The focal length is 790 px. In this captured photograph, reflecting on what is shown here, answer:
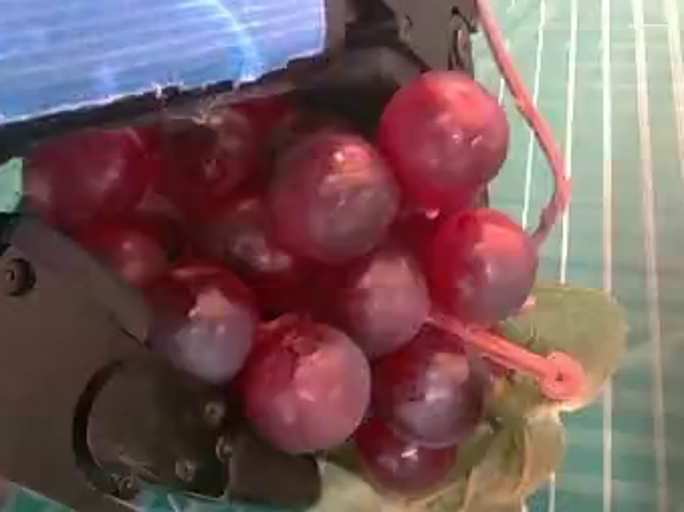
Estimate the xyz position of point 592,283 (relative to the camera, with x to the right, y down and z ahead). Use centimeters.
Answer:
(5.8, 0.6, 18.6)

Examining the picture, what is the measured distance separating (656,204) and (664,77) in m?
0.058

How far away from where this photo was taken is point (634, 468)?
0.154 meters

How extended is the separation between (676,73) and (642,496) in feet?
0.463

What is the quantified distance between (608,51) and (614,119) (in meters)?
0.036

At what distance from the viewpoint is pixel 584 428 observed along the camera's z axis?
0.526ft

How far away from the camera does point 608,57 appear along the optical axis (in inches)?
9.77

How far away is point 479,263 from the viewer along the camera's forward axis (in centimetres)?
11.1

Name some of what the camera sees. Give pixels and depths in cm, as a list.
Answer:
- grapes [329,287]: 10.9 cm

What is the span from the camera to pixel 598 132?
22.4 centimetres

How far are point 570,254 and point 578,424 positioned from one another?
0.155ft

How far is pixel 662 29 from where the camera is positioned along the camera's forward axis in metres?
0.255

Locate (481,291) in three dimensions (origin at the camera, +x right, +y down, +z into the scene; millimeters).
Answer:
(20, 5, 112)

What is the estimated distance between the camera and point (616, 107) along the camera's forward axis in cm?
23.0

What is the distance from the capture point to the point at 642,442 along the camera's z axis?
0.515 ft
